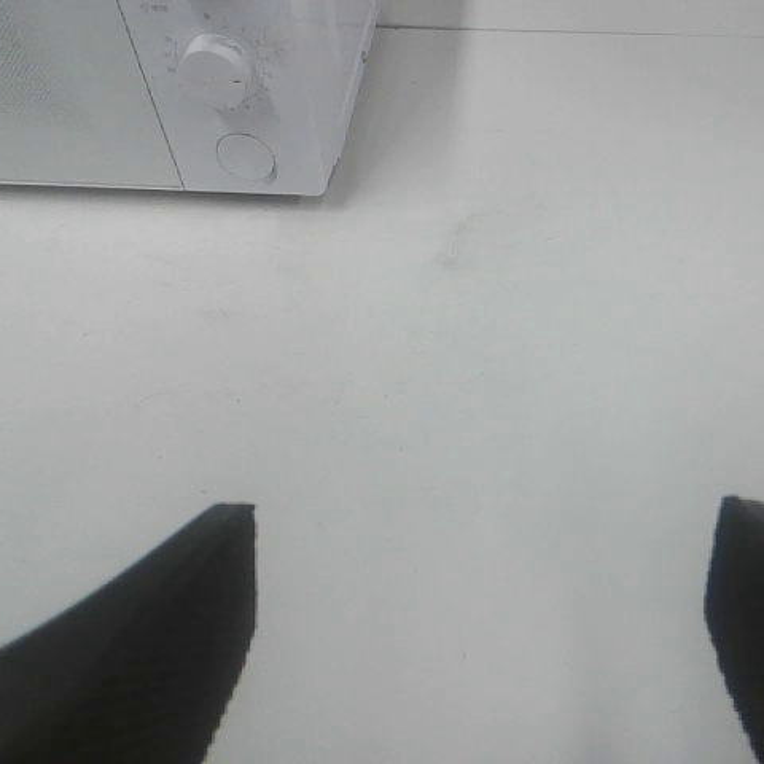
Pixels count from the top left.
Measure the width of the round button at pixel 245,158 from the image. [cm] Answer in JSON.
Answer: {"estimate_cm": 3.4}
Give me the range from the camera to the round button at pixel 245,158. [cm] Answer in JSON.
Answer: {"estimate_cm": 48.8}
